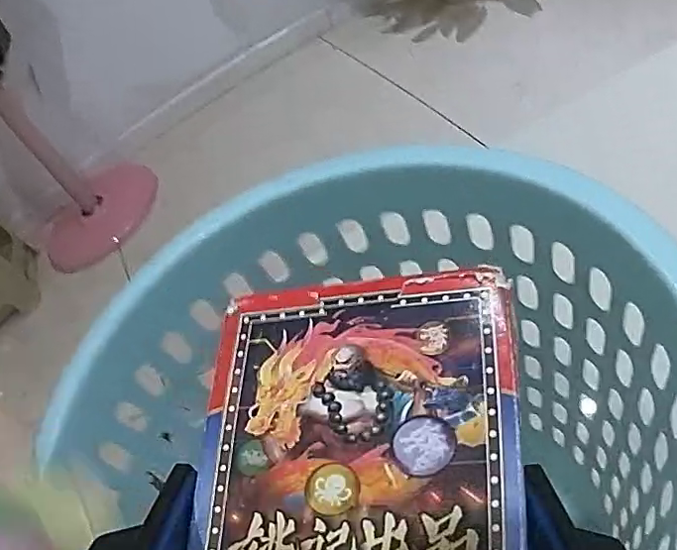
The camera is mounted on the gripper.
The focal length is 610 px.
please estimate depth for the surface at (64,65)
Answer:
It's roughly 58.2 inches from the lens.
Of the dark playing-card box near (359,530) and the surface at (653,405), which lies nearer to the camera?
Answer:
It looks like the dark playing-card box near (359,530) is nearer.
Is the surface at (562,186) nearer the camera than the surface at (403,403), or is it the reverse?
Answer:
The surface at (403,403) is nearer.
